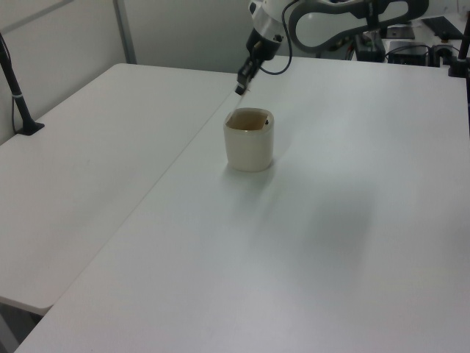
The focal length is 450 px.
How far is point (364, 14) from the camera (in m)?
0.838
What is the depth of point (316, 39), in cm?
87.6
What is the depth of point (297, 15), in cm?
87.9
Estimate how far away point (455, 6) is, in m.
0.828
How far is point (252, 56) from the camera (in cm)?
104.8
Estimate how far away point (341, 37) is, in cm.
87.2
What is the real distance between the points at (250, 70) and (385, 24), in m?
0.342
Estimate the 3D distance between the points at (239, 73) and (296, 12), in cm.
22.3
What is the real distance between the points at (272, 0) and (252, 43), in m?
0.111
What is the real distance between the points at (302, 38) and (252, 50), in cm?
18.4
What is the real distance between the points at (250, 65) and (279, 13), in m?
0.143
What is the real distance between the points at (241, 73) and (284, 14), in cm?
16.8
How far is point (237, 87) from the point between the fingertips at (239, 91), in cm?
2.2
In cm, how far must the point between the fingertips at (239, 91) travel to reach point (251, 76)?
7.0
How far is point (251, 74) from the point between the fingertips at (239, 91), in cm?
7.2
